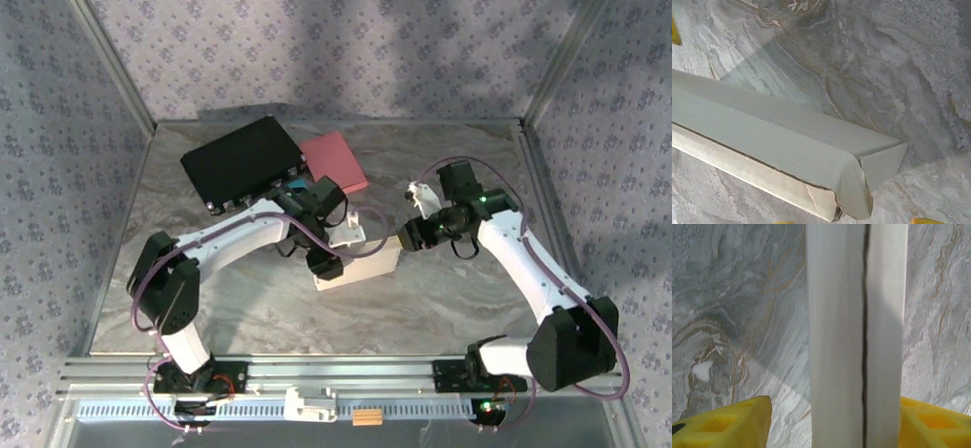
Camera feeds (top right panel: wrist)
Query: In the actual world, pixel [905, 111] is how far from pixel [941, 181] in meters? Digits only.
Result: 0.062
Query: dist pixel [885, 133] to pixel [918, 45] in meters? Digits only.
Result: 0.076
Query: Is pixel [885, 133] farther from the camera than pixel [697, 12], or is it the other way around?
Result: pixel [697, 12]
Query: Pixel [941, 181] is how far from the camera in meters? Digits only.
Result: 0.219
